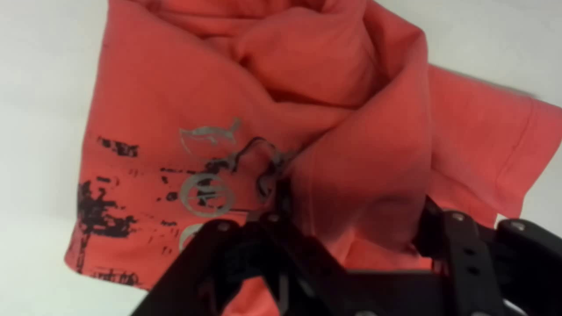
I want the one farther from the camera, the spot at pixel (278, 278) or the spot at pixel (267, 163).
The spot at pixel (267, 163)
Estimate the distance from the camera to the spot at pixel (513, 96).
17.2 cm
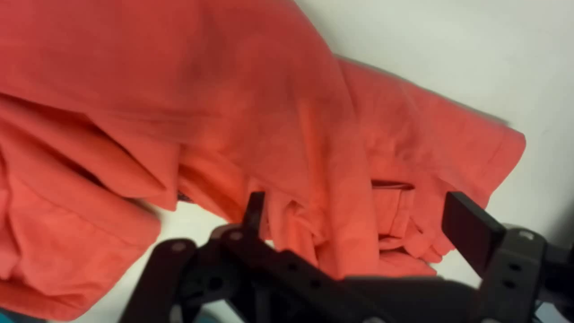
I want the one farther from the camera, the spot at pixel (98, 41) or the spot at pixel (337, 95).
The spot at pixel (337, 95)
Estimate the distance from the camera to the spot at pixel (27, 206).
19.7 cm
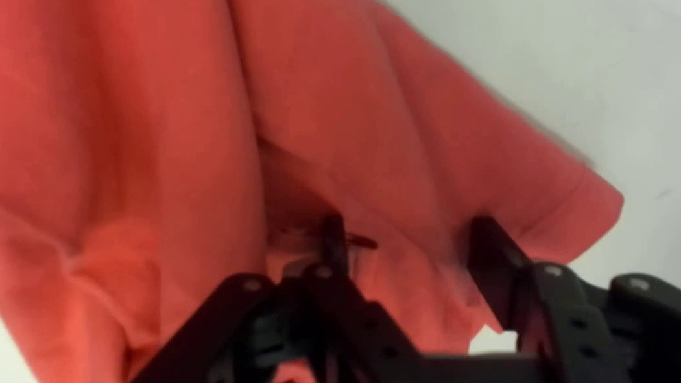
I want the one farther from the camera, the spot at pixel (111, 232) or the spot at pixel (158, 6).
The spot at pixel (111, 232)
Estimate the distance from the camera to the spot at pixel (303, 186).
15.4 cm
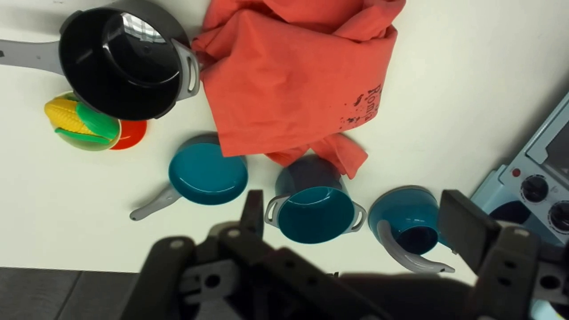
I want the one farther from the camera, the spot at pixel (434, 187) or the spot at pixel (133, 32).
The spot at pixel (434, 187)
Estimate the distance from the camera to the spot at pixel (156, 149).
47.3 cm
